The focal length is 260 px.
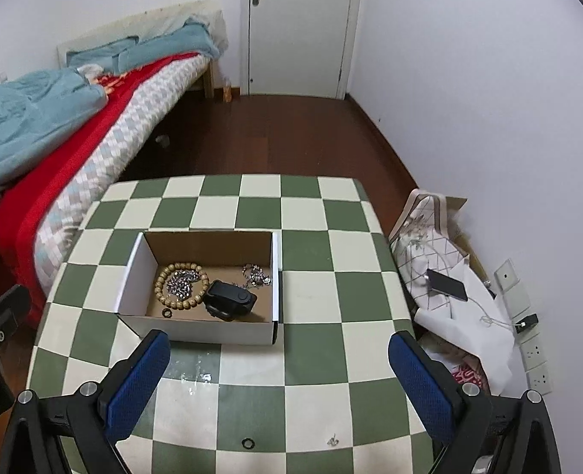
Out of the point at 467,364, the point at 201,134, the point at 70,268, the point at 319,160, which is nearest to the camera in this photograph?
the point at 70,268

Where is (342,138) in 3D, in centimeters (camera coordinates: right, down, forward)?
(33.6, -65.5, 163.8)

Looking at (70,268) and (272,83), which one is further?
(272,83)

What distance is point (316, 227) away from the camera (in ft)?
1.428

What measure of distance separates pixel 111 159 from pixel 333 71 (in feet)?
6.781

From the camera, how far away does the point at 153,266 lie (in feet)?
1.113

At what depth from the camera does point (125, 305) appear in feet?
0.819

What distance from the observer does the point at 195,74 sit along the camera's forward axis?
1.277 meters

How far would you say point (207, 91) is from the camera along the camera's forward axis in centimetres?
195.8

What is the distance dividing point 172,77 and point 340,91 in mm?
1598

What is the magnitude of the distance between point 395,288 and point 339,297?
0.092m

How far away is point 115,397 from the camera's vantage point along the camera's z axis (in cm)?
5.6

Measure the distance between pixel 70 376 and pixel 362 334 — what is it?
0.406 metres

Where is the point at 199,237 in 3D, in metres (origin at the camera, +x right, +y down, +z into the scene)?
(-0.116, -0.001, 0.322)

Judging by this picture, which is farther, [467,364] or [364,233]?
[467,364]

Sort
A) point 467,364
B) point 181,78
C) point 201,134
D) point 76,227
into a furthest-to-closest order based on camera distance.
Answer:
1. point 201,134
2. point 181,78
3. point 467,364
4. point 76,227

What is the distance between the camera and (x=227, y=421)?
9.09 inches

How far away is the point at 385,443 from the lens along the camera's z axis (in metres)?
0.221

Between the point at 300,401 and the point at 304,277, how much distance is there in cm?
17.0

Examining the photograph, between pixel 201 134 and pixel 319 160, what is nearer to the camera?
pixel 319 160

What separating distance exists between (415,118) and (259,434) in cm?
143.0

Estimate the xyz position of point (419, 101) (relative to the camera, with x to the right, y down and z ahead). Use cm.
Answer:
(65.1, -69.4, 109.3)

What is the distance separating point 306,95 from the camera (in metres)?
2.163
